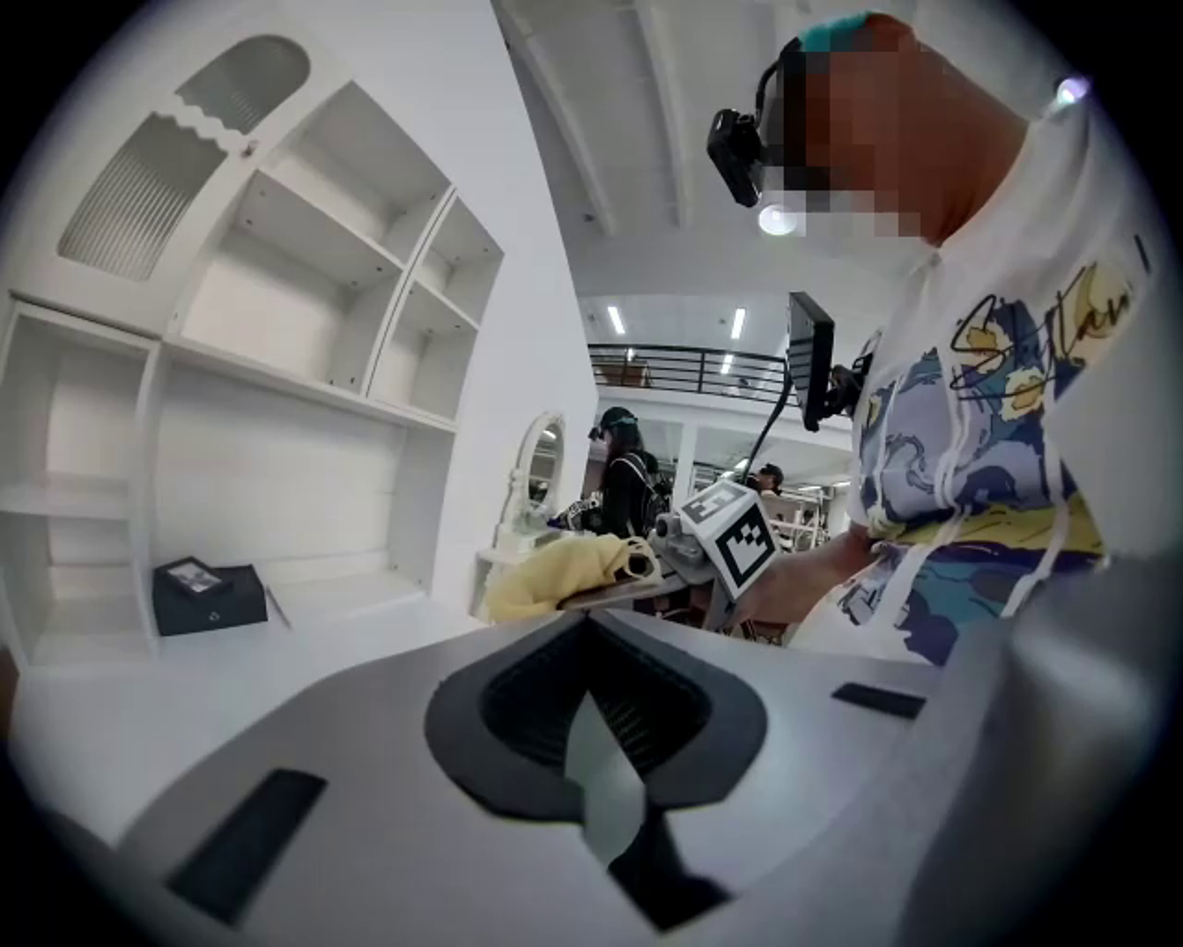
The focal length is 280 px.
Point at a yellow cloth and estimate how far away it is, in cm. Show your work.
Pixel: (581, 563)
Edge pixels: (557, 543), (574, 594)
Apparent span = √((574 - 557)² + (594 - 543)²) = 54 px
Real span ≈ 4.4 cm
Depth = focal length · real span / apparent span = 280 · 4.4 / 54 = 22.8 cm
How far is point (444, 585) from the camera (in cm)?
114.4
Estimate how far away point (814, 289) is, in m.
3.363
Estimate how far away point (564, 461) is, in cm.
209.6
